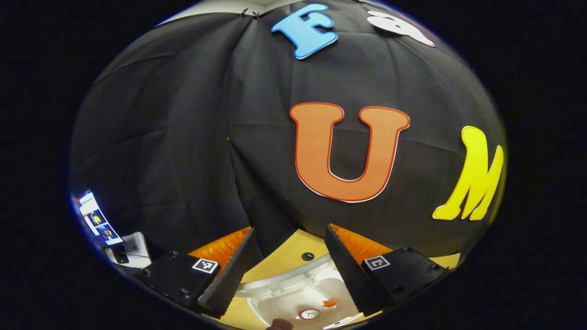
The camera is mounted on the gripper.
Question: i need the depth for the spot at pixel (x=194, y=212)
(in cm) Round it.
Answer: 50 centimetres

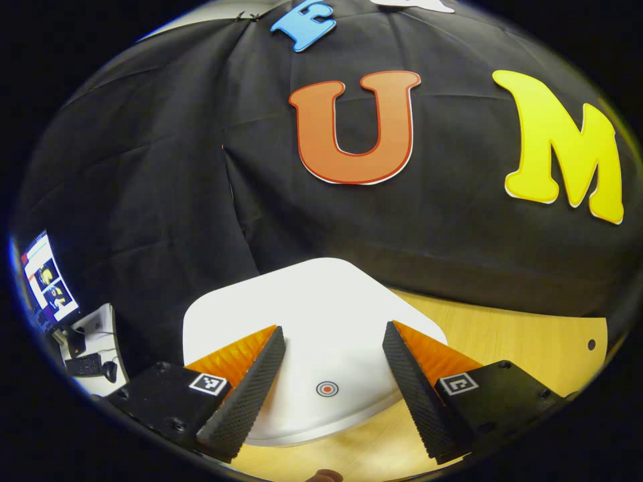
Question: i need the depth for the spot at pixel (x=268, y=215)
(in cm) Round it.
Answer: 63 centimetres

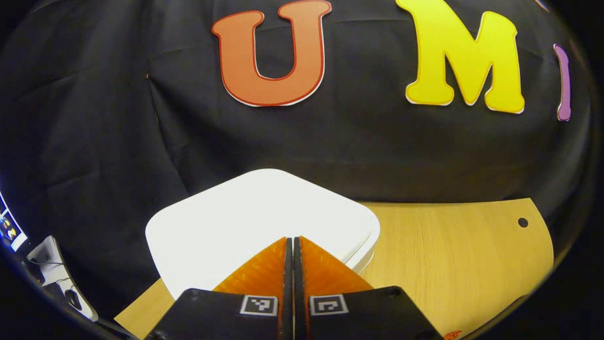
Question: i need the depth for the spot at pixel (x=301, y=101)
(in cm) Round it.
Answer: 42 centimetres

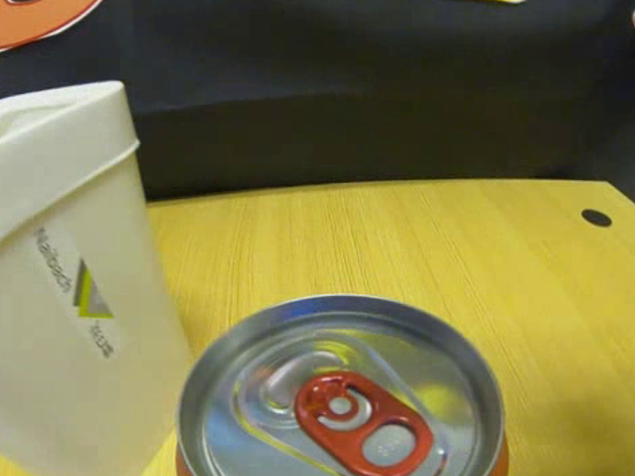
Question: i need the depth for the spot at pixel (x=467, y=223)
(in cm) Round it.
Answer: 56 centimetres

